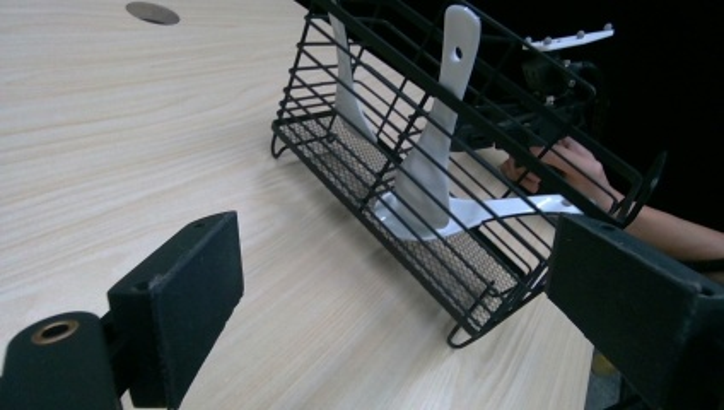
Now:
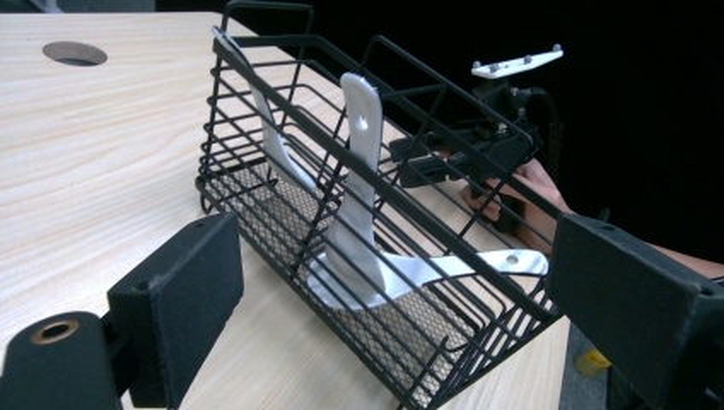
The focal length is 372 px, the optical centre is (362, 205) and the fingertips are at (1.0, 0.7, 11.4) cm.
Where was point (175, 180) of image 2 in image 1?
[247, 127]
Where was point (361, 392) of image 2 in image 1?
[416, 318]
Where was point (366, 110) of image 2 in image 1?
[465, 39]
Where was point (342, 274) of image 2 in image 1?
[415, 204]
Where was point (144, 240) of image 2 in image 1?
[225, 173]
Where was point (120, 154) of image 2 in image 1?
[199, 101]
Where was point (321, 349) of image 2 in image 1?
[382, 279]
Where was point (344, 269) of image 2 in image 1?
[416, 197]
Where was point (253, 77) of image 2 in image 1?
[345, 16]
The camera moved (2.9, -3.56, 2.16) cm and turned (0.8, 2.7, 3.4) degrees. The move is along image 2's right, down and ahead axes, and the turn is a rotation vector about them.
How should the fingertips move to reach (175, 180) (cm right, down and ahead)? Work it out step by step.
Match in image 1: (247, 127)
Lens distortion: small
Without the rotation = (247, 127) rotated by (-0.8, -2.7, -3.4) degrees = (223, 139)
Shift in x = 223 - 175 = 48 px
Pixels from centre = 223 - 362 = -139 px
Depth = (focal length * move right - pixels from centre * move ahead) / shift = (372 * 2.9 - (-139) * 2.16) / 48 = (1078.8 - (-300.24)) / 48 = 1379.04 / 48 = 28.7 cm
Right of the camera = (x - centre x) * depth / focal length = (175 - 362) * 28.7 / 372 = -14.4 cm
Down from the camera = (y - centre y) * depth / focal length = (180 - 205) * 28.7 / 372 = -1.9 cm
Offset = (right, down, depth) - fingertips = (-14.4, -1.9, 28.7) - (1.0, 0.7, 11.4) = (-15.4, -2.6, 17.3) cm
Between the fingers? no
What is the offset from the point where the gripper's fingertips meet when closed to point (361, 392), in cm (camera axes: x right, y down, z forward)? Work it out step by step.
Match in image 1: (416, 318)
Lens distortion: small
Without the rotation = (416, 318) rotated by (-0.8, -2.7, -3.4) degrees = (405, 320)
Shift in y = 320 - 392 = -72 px
Pixels from centre = 320 - 205 = 115 px
Depth = (focal length * move down - pixels from centre * move ahead) / shift = (372 * (-3.56) - 115 * 2.16) / (-72) = (-1324.32 - 248.4) / (-72) = -1572.72 / (-72) = 21.8 cm
Right of the camera = (x - centre x) * depth / focal length = (361 - 362) * 21.8 / 372 = -0.1 cm
Down from the camera = (y - centre y) * depth / focal length = (392 - 205) * 21.8 / 372 = 11.0 cm
Offset = (right, down, depth) - fingertips = (-0.1, 11.0, 21.8) - (1.0, 0.7, 11.4) = (-1.1, 10.3, 10.4) cm
Between the fingers? no
